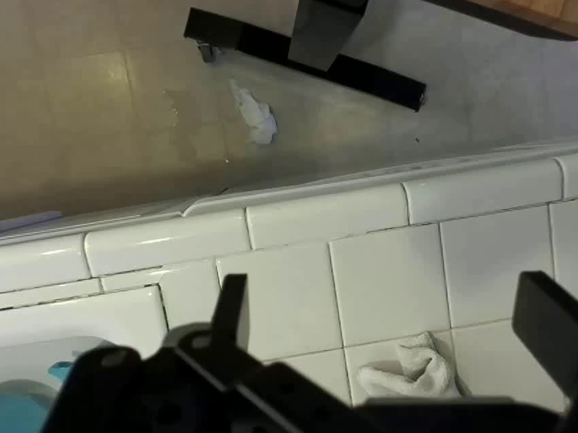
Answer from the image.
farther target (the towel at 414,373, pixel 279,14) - pixel 279,14
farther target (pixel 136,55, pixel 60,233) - pixel 136,55
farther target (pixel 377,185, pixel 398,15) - pixel 398,15
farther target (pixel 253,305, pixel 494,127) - pixel 494,127
